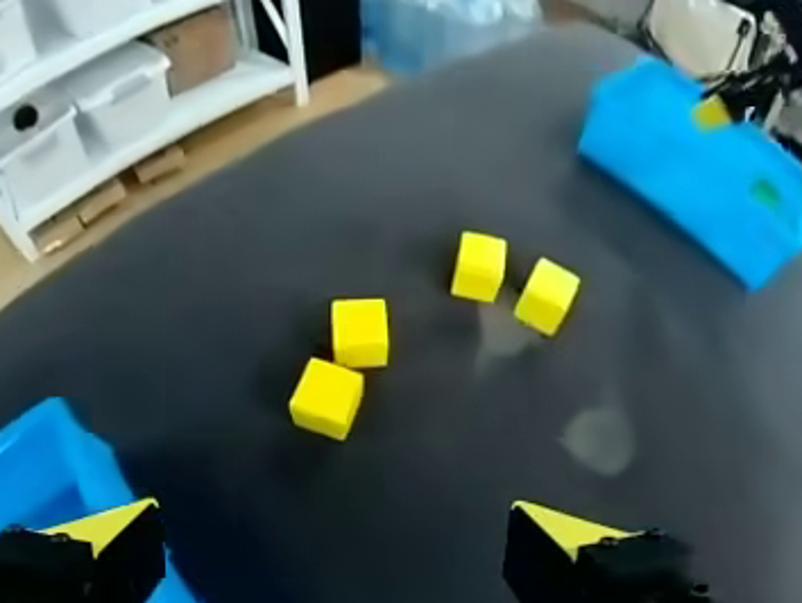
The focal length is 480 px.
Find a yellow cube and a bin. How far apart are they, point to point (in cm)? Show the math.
Yellow cube: pixel (327, 393), depth: about 24.3 cm
Bin: pixel (730, 189), depth: about 26.6 cm
Difference in the image plane: about 34.9 cm
Depth difference = 26.6 - 24.3 = 2.3 cm
Straight-line distance = sqrt(difference in the image plane^2 + depth difference^2) = sqrt(34.9^2 + 2.3^2) = 35.0 cm
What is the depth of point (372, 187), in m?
0.362
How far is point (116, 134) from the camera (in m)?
1.252
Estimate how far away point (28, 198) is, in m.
1.186
